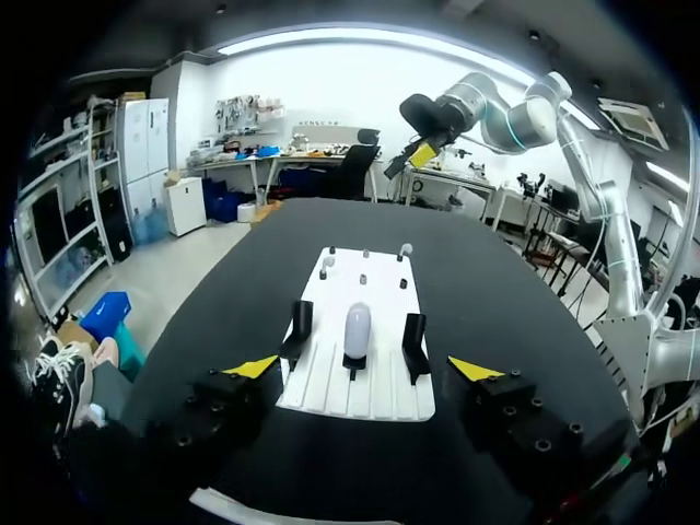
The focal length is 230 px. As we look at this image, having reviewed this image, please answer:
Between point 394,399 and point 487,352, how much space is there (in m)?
0.14

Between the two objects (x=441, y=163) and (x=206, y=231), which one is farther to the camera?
(x=441, y=163)

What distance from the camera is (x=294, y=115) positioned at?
2.46 m

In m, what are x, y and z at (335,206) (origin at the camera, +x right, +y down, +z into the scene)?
(-0.094, -0.210, 0.673)

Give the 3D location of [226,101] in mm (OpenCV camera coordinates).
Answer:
(-2068, -2592, 2210)

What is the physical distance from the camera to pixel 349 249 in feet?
1.45

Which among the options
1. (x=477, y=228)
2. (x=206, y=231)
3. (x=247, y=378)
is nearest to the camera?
(x=247, y=378)

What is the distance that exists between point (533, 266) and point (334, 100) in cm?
332.1

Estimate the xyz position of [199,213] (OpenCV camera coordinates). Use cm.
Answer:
(-196.5, -72.8, 213.7)

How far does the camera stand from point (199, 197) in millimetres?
2058

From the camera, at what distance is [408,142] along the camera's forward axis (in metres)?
2.65

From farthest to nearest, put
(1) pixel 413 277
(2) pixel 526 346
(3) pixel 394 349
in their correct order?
1. (1) pixel 413 277
2. (2) pixel 526 346
3. (3) pixel 394 349

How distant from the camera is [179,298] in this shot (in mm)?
1271

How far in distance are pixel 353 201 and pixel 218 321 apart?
577 mm

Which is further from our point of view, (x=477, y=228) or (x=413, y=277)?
(x=477, y=228)

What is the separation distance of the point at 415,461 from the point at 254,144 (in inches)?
141.58

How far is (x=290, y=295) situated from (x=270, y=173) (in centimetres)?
261.0

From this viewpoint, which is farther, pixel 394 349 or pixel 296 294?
pixel 296 294

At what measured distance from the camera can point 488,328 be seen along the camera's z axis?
0.29m

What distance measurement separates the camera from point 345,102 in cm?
239.6

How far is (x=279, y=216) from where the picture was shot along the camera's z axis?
1.891 ft

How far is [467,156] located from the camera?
2453 millimetres

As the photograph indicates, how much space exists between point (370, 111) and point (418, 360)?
3.17 metres
